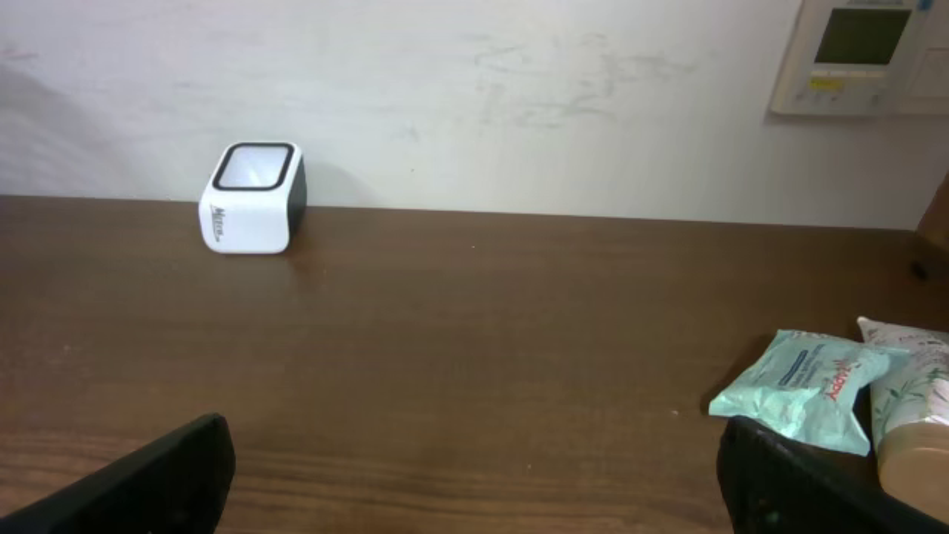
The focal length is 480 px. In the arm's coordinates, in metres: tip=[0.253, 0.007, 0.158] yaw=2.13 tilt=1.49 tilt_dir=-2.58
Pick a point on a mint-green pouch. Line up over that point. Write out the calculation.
Mint-green pouch: pixel (792, 392)
Spot straight below the gripper: below the picture
Gap right in the picture ≈ 0.206 m
Gap up in the picture ≈ 0.162 m
Picture right, in the arm's axes = (cos(yaw), sin(yaw)) = (cos(2.13), sin(2.13)) = (-0.531, 0.848)
Picture up, in the arm's axes = (-sin(yaw), cos(yaw)) = (-0.848, -0.531)
Move = gap right · picture right + gap up · picture up = 0.206 · (-0.531, 0.848) + 0.162 · (-0.848, -0.531) = (-0.247, 0.089) m
Goal = tip + move = (0.253, 0.007) + (-0.247, 0.089) = (0.006, 0.096) m
Length of the move = √((-0.247)² + 0.089²) = 0.263 m
Lined up already (within 0.02 m)? 0.263 ≥ 0.02, so no
